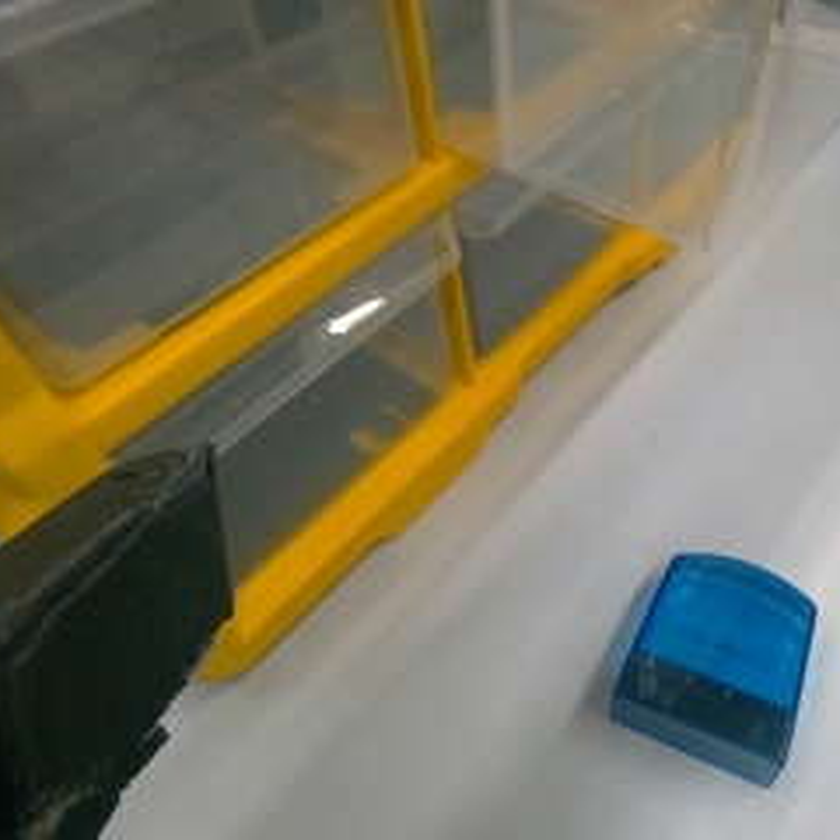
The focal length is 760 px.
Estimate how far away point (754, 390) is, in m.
0.32
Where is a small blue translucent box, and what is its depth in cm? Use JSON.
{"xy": [708, 684], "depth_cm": 22.0}
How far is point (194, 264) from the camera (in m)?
0.17
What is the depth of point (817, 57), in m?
0.17
